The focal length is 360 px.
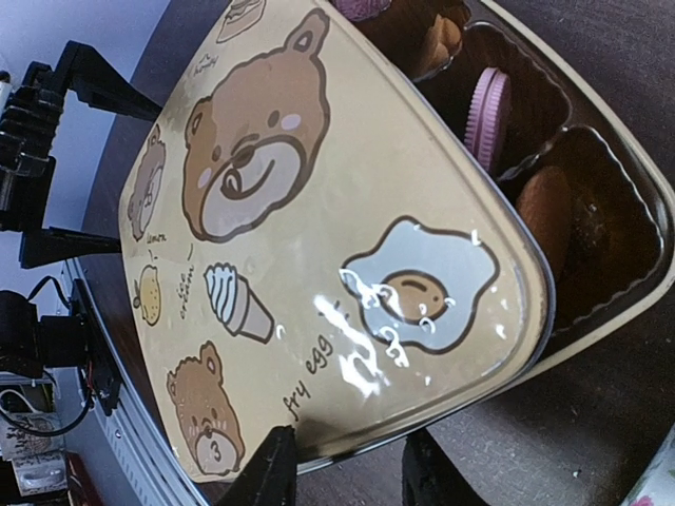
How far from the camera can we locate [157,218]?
0.155 m

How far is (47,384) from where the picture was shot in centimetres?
53.0

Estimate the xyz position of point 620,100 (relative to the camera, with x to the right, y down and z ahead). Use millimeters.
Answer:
(110, -59, 103)

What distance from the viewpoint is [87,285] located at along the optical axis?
1.277ft

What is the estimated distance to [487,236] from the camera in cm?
6.6

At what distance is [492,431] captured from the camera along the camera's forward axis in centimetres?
12.1

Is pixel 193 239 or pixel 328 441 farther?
pixel 193 239

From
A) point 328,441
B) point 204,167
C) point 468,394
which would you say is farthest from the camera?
point 204,167

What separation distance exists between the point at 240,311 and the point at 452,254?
7.1 centimetres

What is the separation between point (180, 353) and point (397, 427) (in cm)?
10.1

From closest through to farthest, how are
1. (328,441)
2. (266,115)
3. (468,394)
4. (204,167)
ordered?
1. (468,394)
2. (328,441)
3. (266,115)
4. (204,167)

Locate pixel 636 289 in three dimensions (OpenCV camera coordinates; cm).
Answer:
(10.2, 1.3, 9.4)

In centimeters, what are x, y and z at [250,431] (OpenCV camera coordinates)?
(-3.1, 6.0, 10.6)

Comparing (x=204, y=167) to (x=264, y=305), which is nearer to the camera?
(x=264, y=305)

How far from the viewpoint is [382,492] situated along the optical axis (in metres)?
0.143

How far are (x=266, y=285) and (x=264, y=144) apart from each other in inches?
1.74

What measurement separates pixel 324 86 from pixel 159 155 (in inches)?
4.35

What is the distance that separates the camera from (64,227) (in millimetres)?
454

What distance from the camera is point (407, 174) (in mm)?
77

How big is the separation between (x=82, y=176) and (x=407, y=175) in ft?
1.799

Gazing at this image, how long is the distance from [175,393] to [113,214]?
29.5 cm

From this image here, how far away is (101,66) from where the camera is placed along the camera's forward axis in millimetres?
164

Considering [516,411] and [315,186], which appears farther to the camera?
[516,411]
